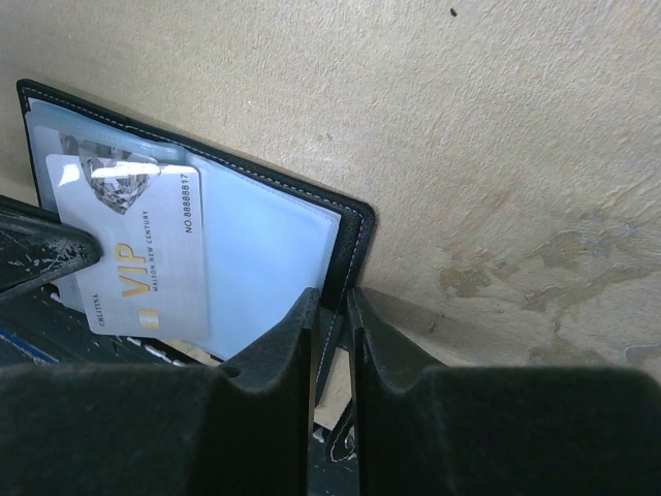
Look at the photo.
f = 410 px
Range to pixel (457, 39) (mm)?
104 mm.
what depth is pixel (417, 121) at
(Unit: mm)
116 mm.
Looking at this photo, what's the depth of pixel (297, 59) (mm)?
122 mm.
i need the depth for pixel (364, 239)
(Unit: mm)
136 mm.
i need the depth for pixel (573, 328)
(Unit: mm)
124 mm.
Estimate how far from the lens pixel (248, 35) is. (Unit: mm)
124 mm.
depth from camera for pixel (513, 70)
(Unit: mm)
102 mm.
